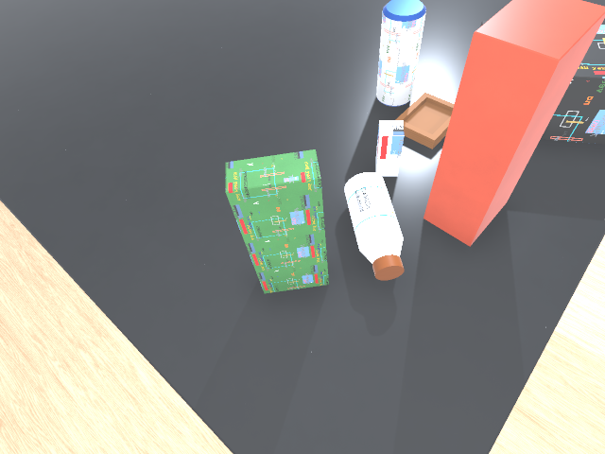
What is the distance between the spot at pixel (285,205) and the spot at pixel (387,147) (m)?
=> 0.210 m.
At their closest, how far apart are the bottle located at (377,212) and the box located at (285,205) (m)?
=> 0.037 m.
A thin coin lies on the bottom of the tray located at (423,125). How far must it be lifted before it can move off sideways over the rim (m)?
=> 0.008 m.
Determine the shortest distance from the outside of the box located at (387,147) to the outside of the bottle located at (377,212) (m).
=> 0.032 m.
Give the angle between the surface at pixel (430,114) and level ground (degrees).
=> 0°.
